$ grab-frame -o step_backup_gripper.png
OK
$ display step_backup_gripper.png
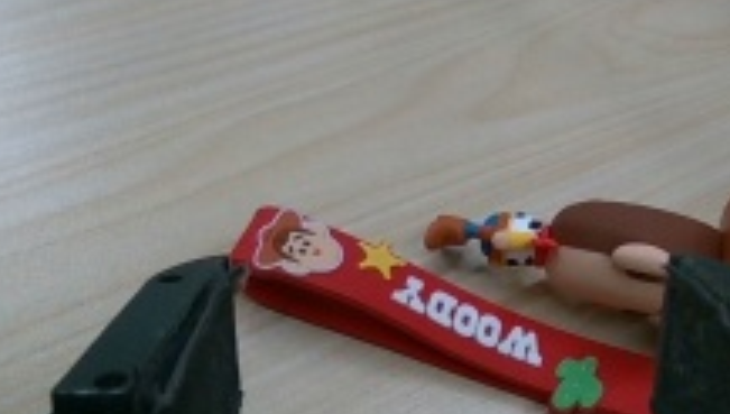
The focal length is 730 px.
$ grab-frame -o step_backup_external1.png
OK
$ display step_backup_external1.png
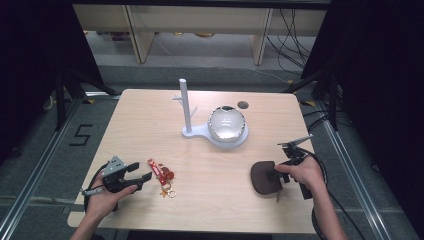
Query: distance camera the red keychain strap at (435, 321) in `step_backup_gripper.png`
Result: Estimated at 14.4 cm.
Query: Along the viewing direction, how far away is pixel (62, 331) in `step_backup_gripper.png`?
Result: About 14.4 cm from the camera.
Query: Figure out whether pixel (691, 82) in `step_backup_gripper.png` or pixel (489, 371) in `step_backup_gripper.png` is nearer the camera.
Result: Should be pixel (489, 371) in `step_backup_gripper.png`.
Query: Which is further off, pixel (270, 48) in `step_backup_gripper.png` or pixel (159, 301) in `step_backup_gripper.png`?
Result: Pixel (270, 48) in `step_backup_gripper.png` is more distant.
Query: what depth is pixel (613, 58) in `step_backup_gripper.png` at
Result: Around 23.7 cm.
